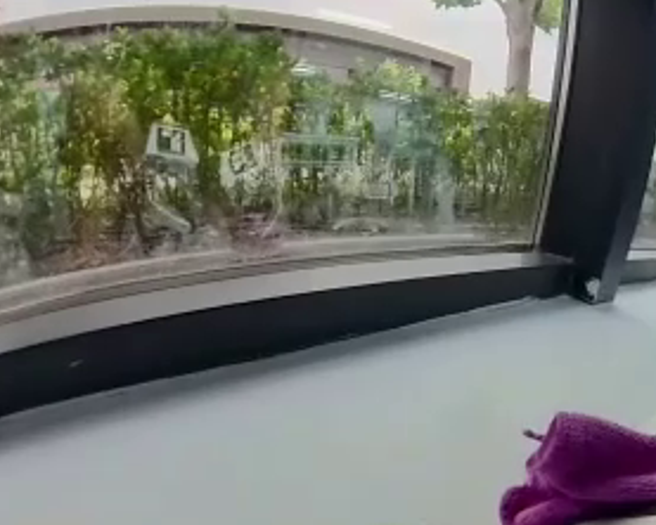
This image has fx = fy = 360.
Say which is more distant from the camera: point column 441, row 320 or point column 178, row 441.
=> point column 441, row 320
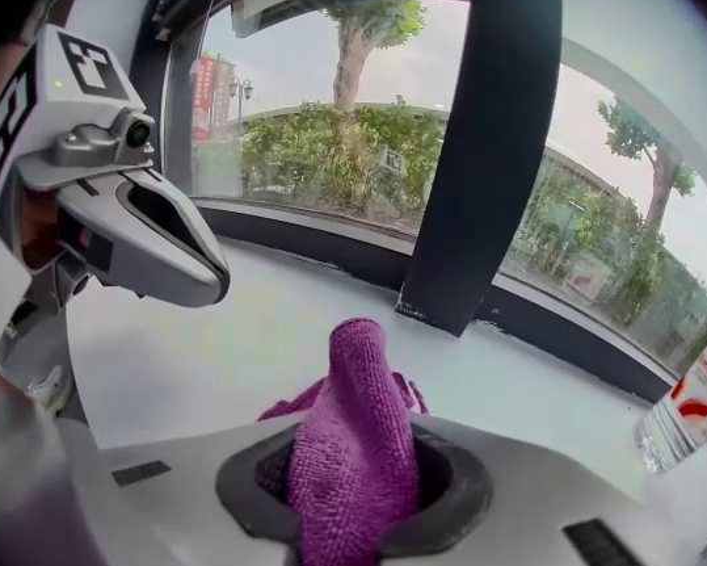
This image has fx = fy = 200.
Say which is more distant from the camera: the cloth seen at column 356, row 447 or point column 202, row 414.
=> point column 202, row 414
